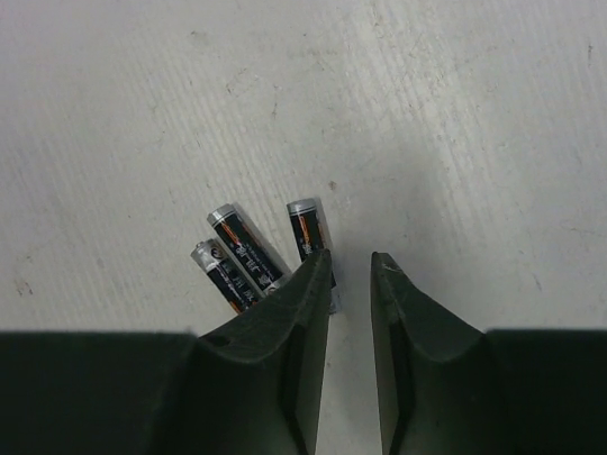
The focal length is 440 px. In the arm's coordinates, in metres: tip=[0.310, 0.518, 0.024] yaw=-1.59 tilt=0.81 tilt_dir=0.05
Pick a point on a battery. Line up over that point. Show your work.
Battery: at (208, 253)
Where the gripper would land: (351, 255)
Offset right in the image ≈ -0.050 m
Offset up in the image ≈ 0.001 m
Image right, in the arm's axes = (cos(yaw), sin(yaw)) = (cos(-1.59), sin(-1.59)) = (-0.019, -1.000)
Image up, in the arm's axes = (-sin(yaw), cos(yaw)) = (1.000, -0.019)
Move = offset right * image right + offset up * image up = -0.050 * (-0.019, -1.000) + 0.001 * (1.000, -0.019) = (0.002, 0.050) m
Goal = tip + move = (0.310, 0.518) + (0.002, 0.050) = (0.312, 0.568) m
Distance to move = sqrt(0.002^2 + 0.050^2) = 0.050 m
Already lined up (within 0.02 m)? 0.050 >= 0.02, so no
